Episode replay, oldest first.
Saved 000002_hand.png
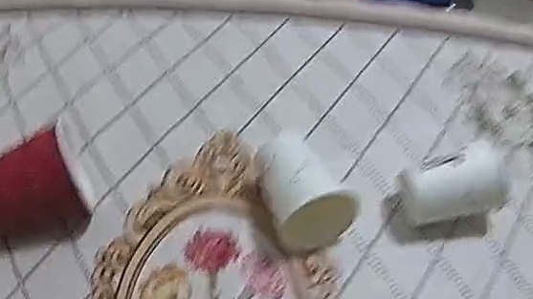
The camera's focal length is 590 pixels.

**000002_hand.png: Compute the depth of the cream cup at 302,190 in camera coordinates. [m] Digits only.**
0.476

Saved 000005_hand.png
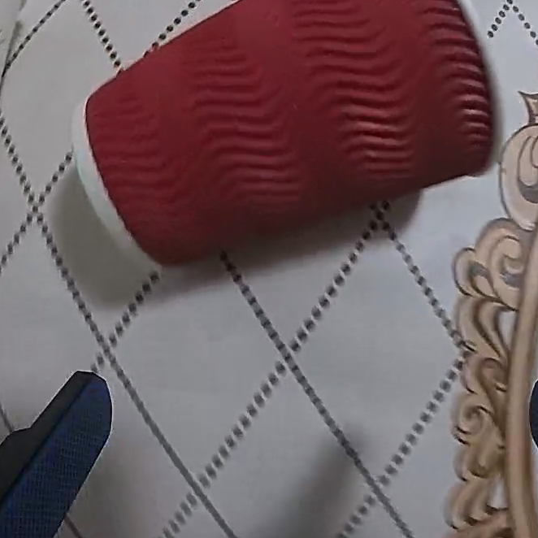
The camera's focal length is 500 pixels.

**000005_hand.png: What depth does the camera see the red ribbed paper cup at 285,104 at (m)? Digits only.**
0.118

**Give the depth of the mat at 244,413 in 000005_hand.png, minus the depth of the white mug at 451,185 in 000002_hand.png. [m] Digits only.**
-0.327

